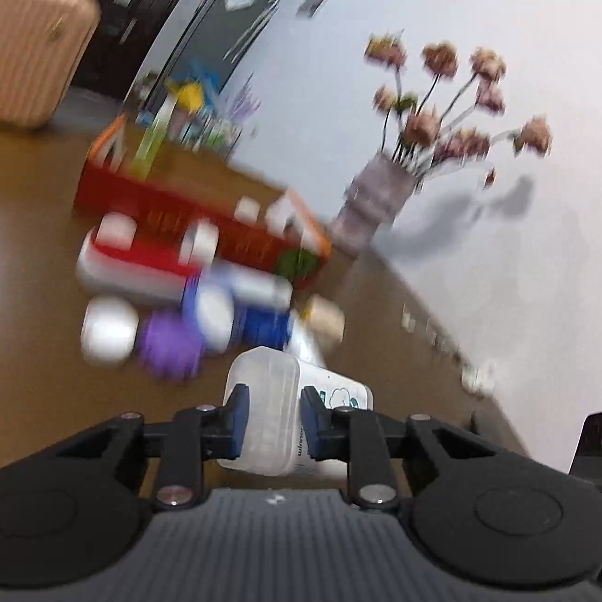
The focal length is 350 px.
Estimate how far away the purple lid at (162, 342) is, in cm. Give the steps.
Physical size ≈ 5.3 cm
Edge pixels: (137, 337), (204, 351)
Apparent size = √((204 - 137)² + (351 - 337)²) = 68 px
Distance from the camera = focal length · physical size / apparent size = 350 · 5.3 / 68 = 27.3 cm
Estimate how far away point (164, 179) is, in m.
0.532
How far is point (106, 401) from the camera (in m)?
0.203
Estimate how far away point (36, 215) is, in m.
0.289
